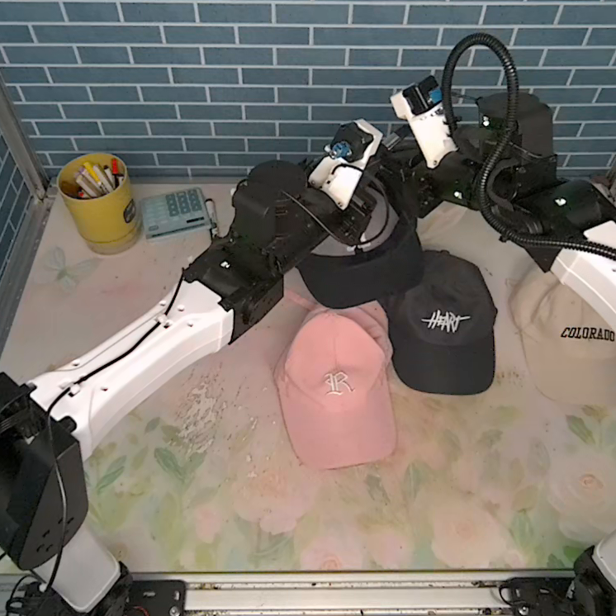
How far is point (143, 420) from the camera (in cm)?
91.3
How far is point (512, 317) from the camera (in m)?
1.02
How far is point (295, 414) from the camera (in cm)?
90.1
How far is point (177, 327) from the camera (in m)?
0.53
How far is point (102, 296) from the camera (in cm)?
106.1
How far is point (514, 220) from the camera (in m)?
0.57
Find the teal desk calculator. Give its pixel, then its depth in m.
(165, 215), 1.149 m
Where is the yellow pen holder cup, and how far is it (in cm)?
(97, 189), 107.8 cm
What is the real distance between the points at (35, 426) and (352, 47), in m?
0.79
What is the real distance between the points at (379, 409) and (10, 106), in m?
0.84
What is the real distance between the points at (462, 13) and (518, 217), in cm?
54.5
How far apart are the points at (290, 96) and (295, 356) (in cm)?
48.1
